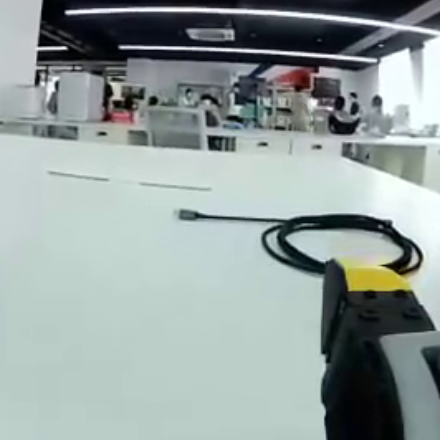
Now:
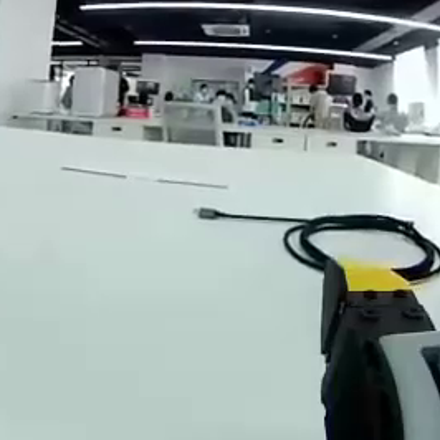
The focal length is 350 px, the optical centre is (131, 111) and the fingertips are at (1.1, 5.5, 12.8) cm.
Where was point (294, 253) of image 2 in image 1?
[272, 252]
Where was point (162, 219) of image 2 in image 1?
[147, 221]
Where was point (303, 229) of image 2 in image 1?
[281, 228]
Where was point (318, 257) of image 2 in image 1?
[296, 255]
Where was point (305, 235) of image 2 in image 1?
[282, 235]
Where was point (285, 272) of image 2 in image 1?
[265, 271]
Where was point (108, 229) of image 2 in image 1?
[92, 231]
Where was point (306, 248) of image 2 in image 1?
[284, 248]
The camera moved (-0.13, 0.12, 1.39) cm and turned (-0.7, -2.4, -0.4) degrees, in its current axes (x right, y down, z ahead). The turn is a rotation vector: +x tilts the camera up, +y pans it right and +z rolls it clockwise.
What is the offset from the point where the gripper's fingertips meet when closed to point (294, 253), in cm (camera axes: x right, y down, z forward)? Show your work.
Match in image 1: (272, 252)
Lens distortion: too large to triangulate
Depth ~ 26.2 cm
Right of the camera ~ 14.1 cm
Down from the camera ~ 12.3 cm
From the fingertips = (right, down, depth) - fingertips = (14.1, 12.3, 26.2) - (1.1, 5.5, 12.8) = (13.0, 6.8, 13.4) cm
Would closing now pinch that exact spot? no
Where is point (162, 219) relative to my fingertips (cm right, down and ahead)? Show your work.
Match in image 1: (147, 221)
Lens distortion: small
Corrected for the turn = (147, 221) rotated by (0.7, 2.4, 0.4) degrees = (161, 217)
Parallax in y = 217 - 219 = -2 px, too small to triangulate
Depth ~ 37.2 cm
Right of the camera ~ 3.5 cm
Down from the camera ~ 11.8 cm
From the fingertips = (right, down, depth) - fingertips = (3.5, 11.8, 37.2) - (1.1, 5.5, 12.8) = (2.4, 6.3, 24.4) cm
Would closing now pinch that exact spot? no
